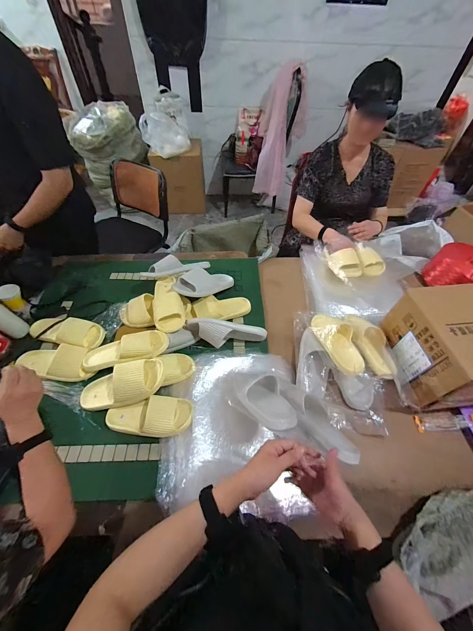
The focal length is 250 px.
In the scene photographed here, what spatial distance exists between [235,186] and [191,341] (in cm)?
177.2

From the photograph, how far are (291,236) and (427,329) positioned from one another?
82.6 cm

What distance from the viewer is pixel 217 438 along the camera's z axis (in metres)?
0.642

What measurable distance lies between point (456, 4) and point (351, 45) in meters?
0.554

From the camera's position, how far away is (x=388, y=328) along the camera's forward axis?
2.562 feet

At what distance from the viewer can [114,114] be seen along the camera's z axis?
181.6cm

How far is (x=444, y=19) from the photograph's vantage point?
1.508 meters

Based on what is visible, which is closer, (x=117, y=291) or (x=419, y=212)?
(x=117, y=291)

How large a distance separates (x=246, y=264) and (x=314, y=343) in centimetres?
46.8

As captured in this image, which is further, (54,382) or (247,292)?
(247,292)

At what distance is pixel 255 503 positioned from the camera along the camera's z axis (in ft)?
1.850

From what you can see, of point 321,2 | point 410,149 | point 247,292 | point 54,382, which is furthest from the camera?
point 410,149

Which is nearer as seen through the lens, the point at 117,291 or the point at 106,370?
the point at 106,370

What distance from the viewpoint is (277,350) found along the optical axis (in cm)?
84.5

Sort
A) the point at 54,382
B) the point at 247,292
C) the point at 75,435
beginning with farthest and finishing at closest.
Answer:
1. the point at 247,292
2. the point at 54,382
3. the point at 75,435

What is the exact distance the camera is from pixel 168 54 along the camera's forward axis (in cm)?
166.1

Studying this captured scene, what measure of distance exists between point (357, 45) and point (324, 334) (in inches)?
86.14

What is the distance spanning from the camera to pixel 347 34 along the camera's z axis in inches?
64.90

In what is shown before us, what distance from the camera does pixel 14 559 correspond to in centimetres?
39.9

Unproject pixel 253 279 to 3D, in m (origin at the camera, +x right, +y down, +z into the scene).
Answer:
(0.068, -0.147, 1.016)

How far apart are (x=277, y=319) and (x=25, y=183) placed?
1.116 metres

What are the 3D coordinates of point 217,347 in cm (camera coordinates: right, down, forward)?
(-6.3, 10.4, 80.6)

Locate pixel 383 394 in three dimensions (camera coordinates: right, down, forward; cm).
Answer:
(41.6, 22.3, 70.7)
